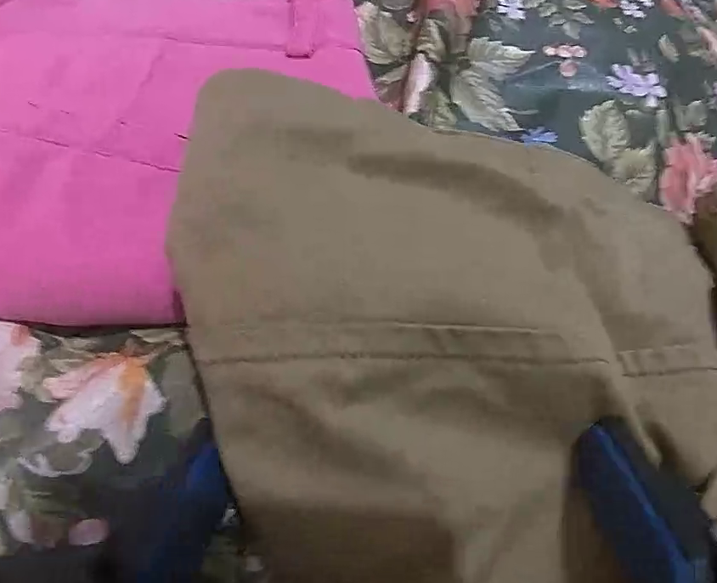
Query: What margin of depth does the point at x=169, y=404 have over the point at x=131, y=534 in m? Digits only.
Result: 0.043
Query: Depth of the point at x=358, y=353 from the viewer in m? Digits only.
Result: 0.099
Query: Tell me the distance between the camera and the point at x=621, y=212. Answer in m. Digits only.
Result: 0.128
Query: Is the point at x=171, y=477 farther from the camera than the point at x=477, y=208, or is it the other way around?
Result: point at x=477, y=208
